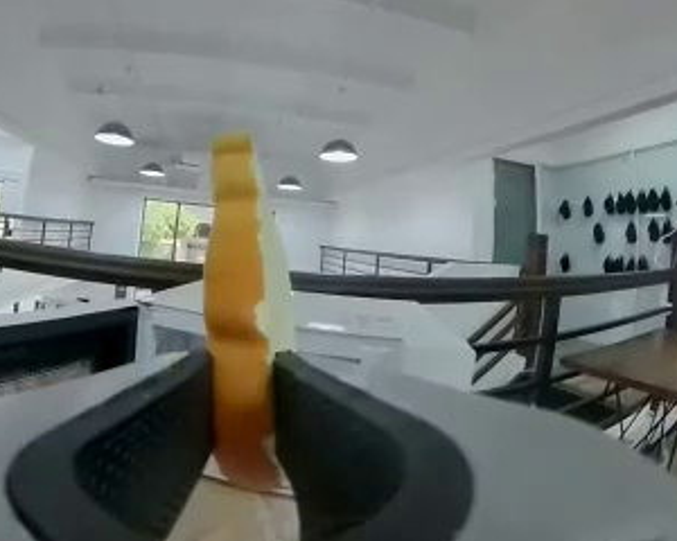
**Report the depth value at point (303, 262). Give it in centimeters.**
832.4 cm or so.

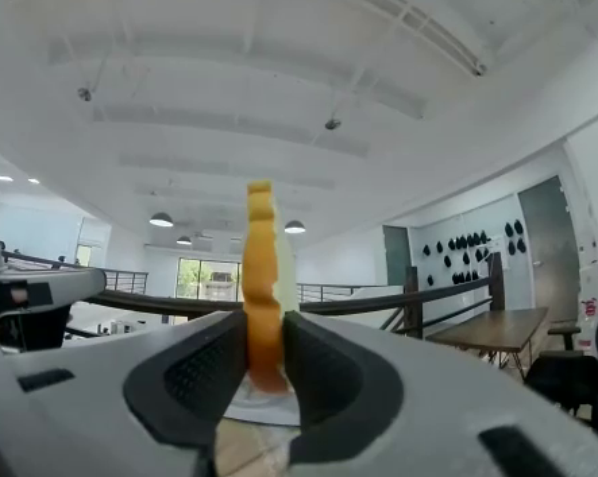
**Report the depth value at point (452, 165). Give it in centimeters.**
255.1 cm or so.

